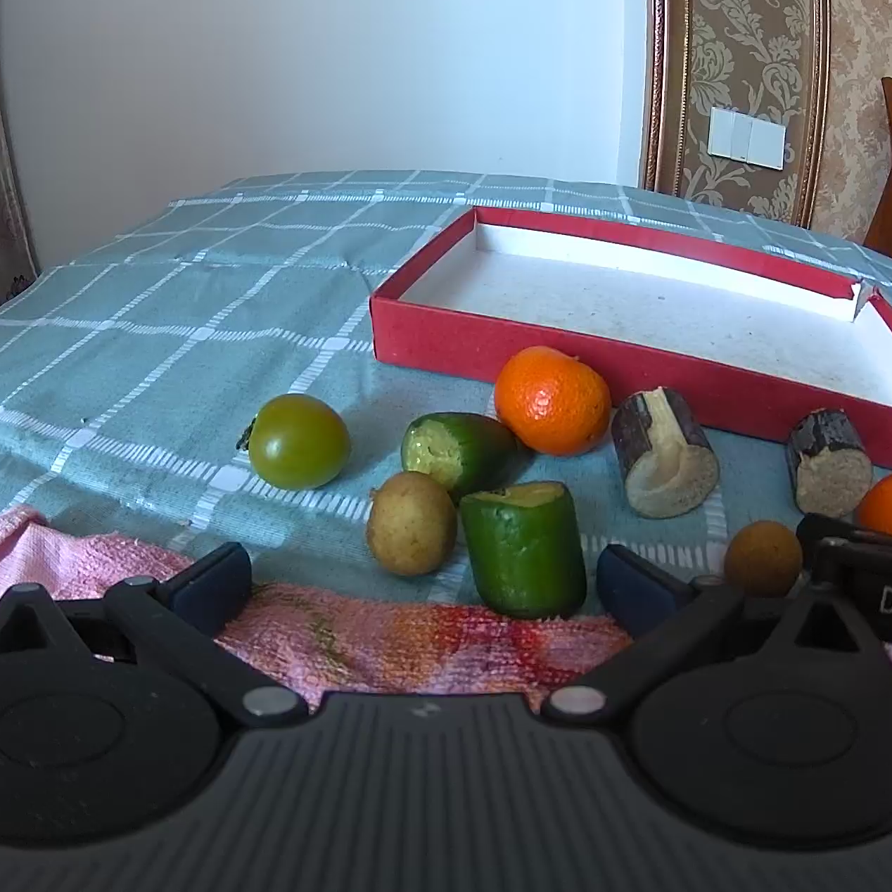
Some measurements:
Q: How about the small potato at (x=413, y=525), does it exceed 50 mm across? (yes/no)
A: No.
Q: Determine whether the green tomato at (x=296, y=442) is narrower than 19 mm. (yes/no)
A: No.
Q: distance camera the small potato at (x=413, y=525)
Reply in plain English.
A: The depth is 141 mm.
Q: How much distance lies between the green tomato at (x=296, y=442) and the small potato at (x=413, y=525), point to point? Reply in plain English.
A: Roughly 52 mm in a straight line.
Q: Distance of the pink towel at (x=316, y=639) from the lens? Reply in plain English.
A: Around 117 mm.
